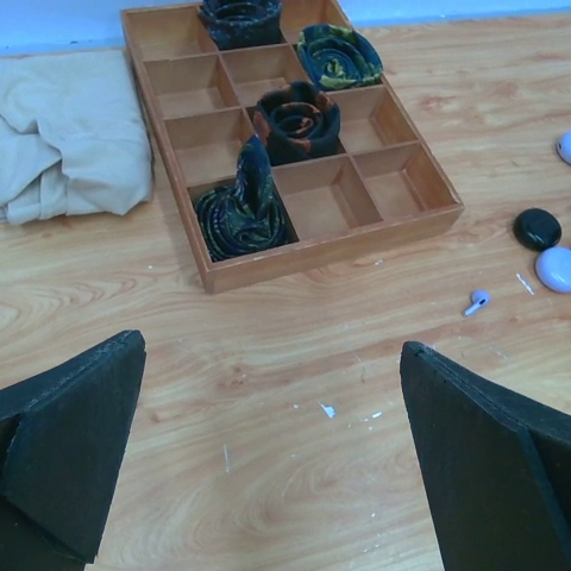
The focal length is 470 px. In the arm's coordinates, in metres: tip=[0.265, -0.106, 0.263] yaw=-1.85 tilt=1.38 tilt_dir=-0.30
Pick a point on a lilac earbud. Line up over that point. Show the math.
Lilac earbud: pixel (479, 297)
Going straight down, the gripper lands at: (236, 465)
Error right in the image ~ 0.228 m
Error up in the image ~ 0.160 m
Image right, in the arm's axes = (cos(yaw), sin(yaw)) = (cos(-1.85), sin(-1.85)) = (-0.276, -0.961)
Image up, in the arm's axes = (-sin(yaw), cos(yaw)) = (0.961, -0.276)
Move = error right * image right + error up * image up = 0.228 * (-0.276, -0.961) + 0.160 * (0.961, -0.276) = (0.091, -0.263) m
New position = tip + move = (0.265, -0.106) + (0.091, -0.263) = (0.356, -0.369) m
Length of the move = sqrt(0.091**2 + (-0.263)**2) = 0.278 m
Lined up before the move (within 0.02 m)? 0.278 >= 0.02, so no
